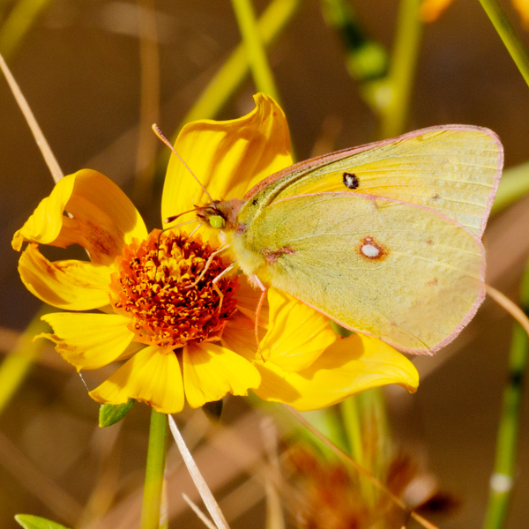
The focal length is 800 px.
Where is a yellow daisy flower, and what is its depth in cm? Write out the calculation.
Pixel: (185, 295)
Endpoints: (40, 204), (411, 391)
Size in pixels = sqrt((411 - 40)^2 + (391 - 204)^2) = 415 px
Actual size: about 4.0 cm
Depth = focal length * actual size / size in pixels = 800 * 4.0 / 415 = 7.7 cm
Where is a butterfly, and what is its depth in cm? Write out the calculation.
Pixel: (376, 234)
Endpoints: (228, 244), (485, 223)
Size in pixels = sqrt((485 - 228)^2 + (244 - 223)^2) = 258 px
Actual size: about 2.6 cm
Depth = focal length * actual size / size in pixels = 800 * 2.6 / 258 = 8.1 cm
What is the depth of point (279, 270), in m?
0.08
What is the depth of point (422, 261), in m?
0.08
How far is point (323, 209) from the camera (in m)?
0.08
